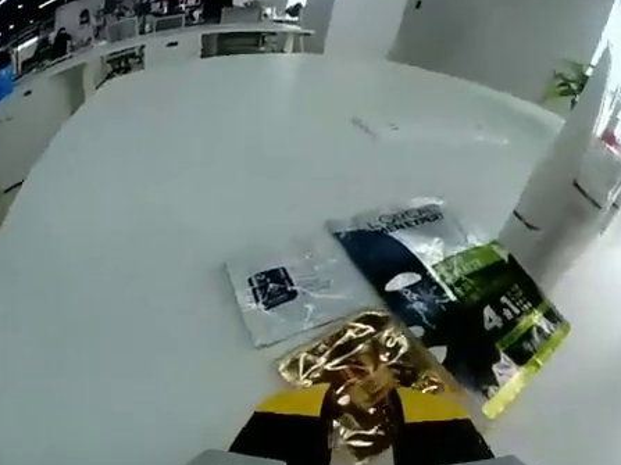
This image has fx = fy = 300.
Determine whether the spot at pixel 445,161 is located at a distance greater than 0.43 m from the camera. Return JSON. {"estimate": false}
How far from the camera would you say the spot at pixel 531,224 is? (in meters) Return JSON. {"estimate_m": 0.168}
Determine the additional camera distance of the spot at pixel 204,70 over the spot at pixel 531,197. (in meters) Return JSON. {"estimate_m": 0.392}
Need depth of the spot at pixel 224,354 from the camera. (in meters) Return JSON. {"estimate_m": 0.130}
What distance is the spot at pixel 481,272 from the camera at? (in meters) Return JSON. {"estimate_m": 0.171}
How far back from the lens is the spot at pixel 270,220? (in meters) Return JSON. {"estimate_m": 0.202}
